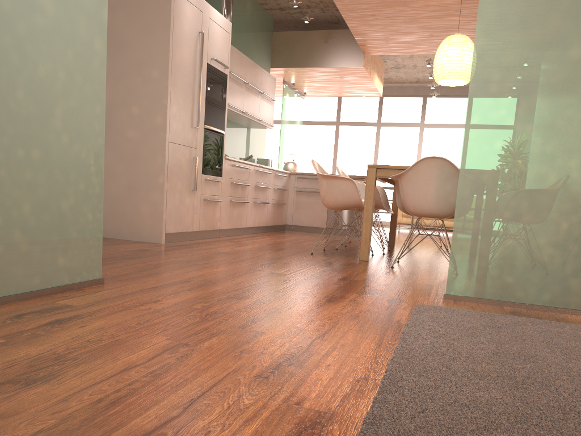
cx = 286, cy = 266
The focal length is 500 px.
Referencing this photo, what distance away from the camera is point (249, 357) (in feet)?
4.84

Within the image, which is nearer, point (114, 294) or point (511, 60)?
point (114, 294)

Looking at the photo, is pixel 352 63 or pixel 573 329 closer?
pixel 573 329

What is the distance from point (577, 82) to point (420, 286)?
134 centimetres

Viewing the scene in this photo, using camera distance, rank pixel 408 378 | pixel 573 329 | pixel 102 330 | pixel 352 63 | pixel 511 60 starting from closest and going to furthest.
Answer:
pixel 408 378 → pixel 102 330 → pixel 573 329 → pixel 511 60 → pixel 352 63

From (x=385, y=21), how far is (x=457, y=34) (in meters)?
1.69

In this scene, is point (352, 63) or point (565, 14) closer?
point (565, 14)

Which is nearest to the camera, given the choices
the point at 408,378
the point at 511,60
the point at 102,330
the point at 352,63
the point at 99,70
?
the point at 408,378

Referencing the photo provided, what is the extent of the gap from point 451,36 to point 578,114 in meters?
2.94

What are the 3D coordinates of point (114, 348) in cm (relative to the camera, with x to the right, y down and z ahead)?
(-50, 24, 147)

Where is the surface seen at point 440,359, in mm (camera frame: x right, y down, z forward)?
(466, 283, 1525)

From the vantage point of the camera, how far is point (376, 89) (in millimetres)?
9343

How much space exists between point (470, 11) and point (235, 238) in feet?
12.5

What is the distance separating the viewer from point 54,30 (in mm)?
2001

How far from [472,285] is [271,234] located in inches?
165

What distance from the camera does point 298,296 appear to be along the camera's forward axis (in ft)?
8.12

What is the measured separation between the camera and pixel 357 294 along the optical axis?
2636 mm

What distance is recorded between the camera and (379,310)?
227 cm

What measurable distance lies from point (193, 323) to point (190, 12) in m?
3.71

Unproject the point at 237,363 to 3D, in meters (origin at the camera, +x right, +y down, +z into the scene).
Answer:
(-0.14, 0.27, 1.42)

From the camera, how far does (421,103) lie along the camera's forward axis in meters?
11.8

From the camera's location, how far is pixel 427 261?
458 centimetres

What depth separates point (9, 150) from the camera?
1.86m
